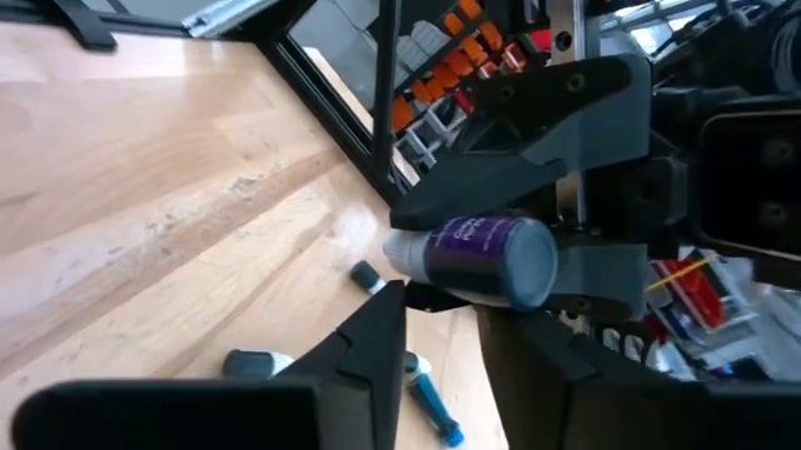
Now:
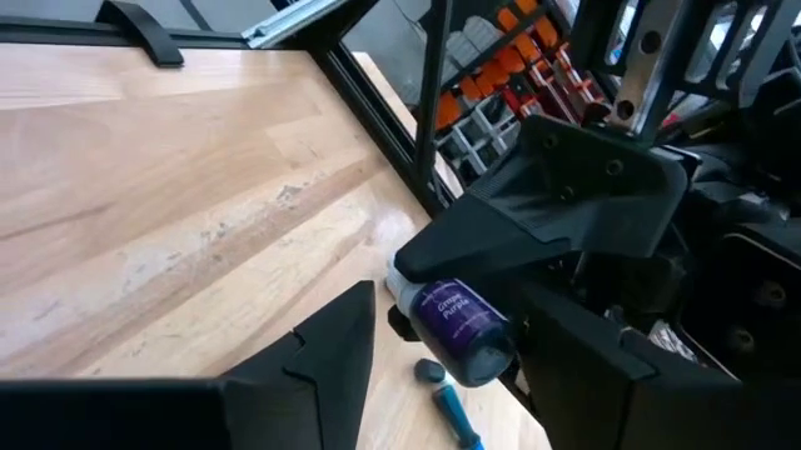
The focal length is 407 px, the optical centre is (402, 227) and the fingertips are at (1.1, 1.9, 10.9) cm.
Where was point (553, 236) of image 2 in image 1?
[546, 159]
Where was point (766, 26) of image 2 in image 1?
out of view
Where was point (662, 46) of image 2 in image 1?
out of view
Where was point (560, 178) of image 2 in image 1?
[527, 122]
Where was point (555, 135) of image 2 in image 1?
[509, 86]
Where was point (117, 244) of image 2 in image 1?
[44, 238]
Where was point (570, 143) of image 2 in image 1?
[524, 87]
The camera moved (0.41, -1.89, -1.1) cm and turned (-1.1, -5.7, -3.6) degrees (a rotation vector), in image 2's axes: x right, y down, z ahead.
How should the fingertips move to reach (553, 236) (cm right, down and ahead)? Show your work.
Same point in image 1: (546, 159)
Lens distortion: small
Corrected for the turn = (546, 159) rotated by (1.1, 5.7, 3.6) degrees = (598, 159)
Parallax in y = 159 - 236 = -77 px
Pixels from centre = 159 - 227 = -68 px
Depth = (focal length * move down - pixels from centre * move ahead) / parallax = (407 * (-1.89) - (-68) * (-1.1)) / (-77) = (-769.23 - 74.8) / (-77) = -844.03 / (-77) = 11.0 cm
Right of the camera = (x - centre x) * depth / focal length = (553 - 402) * 11.0 / 407 = 4.1 cm
Down from the camera = (y - centre y) * depth / focal length = (236 - 227) * 11.0 / 407 = 0.2 cm
Offset = (right, down, depth) - fingertips = (4.1, 0.2, 11.0) - (1.1, 1.9, 10.9) = (3.0, -1.7, 0.1) cm
Between the fingers? maybe
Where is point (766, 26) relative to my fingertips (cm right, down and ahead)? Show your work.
Same point in image 1: out of view, so can't triangulate
Depth by eye: about 10.2 cm
Right of the camera = (x - centre x) * depth / focal length = (766 - 402) * 10.2 / 407 = 9.1 cm
Down from the camera = (y - centre y) * depth / focal length = (26 - 227) * 10.2 / 407 = -5.0 cm
Offset = (right, down, depth) - fingertips = (9.1, -5.0, 10.2) - (1.1, 1.9, 10.9) = (8.0, -6.9, -0.7) cm
Between the fingers? no
